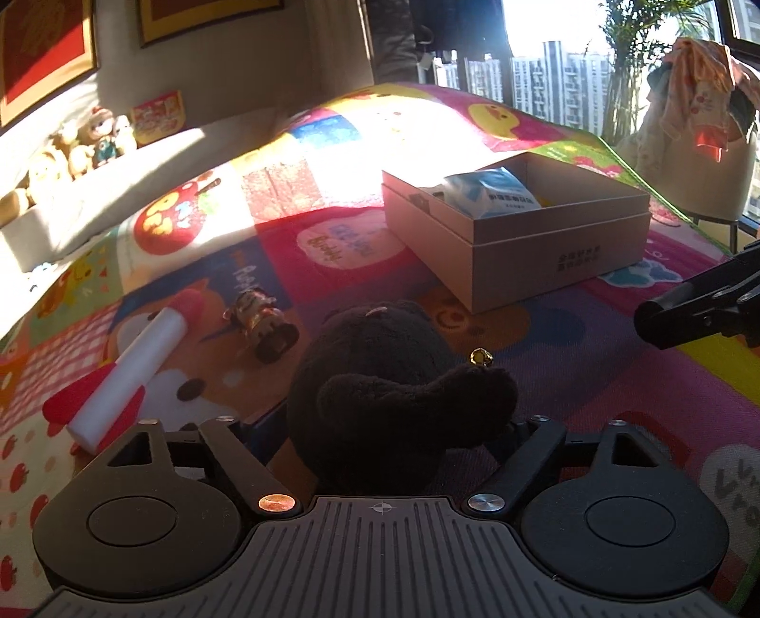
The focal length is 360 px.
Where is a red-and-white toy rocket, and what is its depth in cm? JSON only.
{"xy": [99, 406], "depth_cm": 16.5}
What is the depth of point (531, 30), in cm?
189.6
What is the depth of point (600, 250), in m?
0.24
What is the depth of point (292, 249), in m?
0.38
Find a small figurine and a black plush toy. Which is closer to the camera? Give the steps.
Small figurine: pixel (254, 314), depth ~ 23.1 cm
Black plush toy: pixel (381, 395), depth ~ 9.1 cm
Depths: 9.1 < 23.1
Answer: black plush toy
